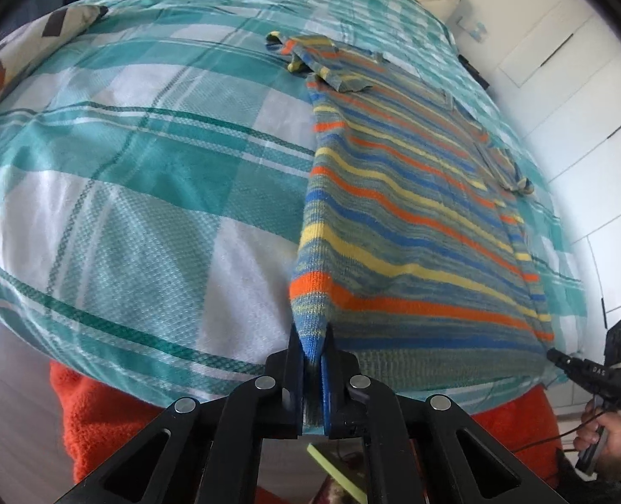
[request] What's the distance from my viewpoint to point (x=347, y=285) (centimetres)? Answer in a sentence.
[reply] From the viewpoint of this photo, point (x=347, y=285) is 14.5 cm away.
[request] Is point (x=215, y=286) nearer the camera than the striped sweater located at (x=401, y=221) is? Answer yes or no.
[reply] yes
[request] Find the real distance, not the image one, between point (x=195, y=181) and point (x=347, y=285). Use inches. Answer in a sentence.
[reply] The segment joining point (x=195, y=181) and point (x=347, y=285) has a length of 4.4 in.
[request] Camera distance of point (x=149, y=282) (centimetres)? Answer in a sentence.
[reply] Measured from the camera, point (x=149, y=282) is 11.1 cm away.
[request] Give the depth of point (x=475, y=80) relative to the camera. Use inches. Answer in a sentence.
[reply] Point (x=475, y=80) is at a depth of 47.5 in.
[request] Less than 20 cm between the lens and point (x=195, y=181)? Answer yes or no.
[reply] yes
